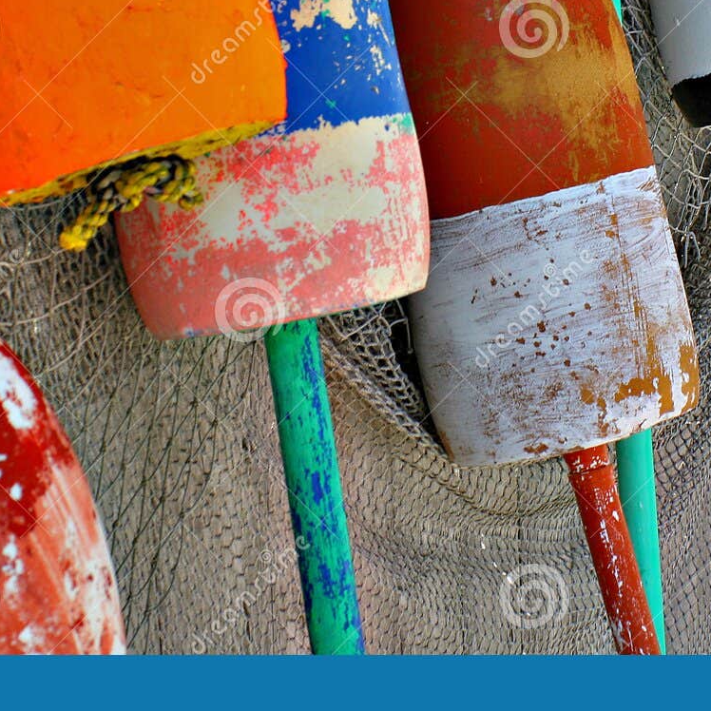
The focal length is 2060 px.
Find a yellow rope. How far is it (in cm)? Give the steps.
Position in the image: (131, 195)
Opposite edges: (60, 234), (195, 167)
Apparent size = sqrt((195 - 60)**2 + (234 - 167)**2) = 151 px
Actual size ~ 6.3 cm
Distance from the camera = focal length * actual size / apparent size = 2060 * 6.3 / 151 = 85.9 cm
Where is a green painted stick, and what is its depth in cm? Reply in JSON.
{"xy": [641, 443], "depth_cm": 112.3}
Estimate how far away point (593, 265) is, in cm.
101.2
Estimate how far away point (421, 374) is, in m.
1.07
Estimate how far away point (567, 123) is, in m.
1.01
